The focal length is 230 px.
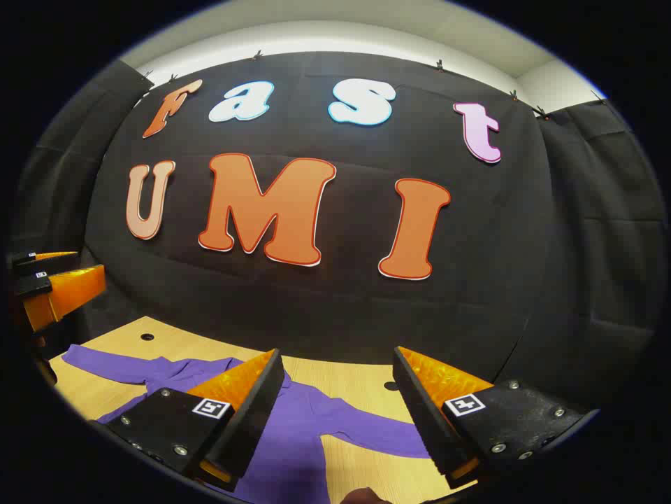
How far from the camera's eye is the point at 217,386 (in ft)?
0.264

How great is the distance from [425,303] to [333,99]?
68.7 cm

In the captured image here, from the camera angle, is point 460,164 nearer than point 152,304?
Yes

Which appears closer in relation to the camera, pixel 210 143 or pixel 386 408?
pixel 386 408

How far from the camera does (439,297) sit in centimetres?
57.8

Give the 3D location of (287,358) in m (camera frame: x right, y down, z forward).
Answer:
(-0.151, 0.379, 0.622)

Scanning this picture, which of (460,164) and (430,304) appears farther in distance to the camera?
(430,304)

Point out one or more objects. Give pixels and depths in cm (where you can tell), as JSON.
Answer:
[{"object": "shirt", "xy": [298, 435]}, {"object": "tabletop", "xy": [347, 381], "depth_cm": 53.9}]

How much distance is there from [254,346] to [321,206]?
531 millimetres

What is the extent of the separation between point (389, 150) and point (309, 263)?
0.375 m

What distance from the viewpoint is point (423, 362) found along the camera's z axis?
10.8 cm

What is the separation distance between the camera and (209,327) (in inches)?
24.18

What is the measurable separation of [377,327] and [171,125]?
3.270 ft

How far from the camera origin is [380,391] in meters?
0.494

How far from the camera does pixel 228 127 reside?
48.2cm

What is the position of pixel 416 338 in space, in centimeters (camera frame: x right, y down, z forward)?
(25.3, 30.1, 61.6)

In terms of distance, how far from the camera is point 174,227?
529mm

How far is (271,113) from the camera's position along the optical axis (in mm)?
479
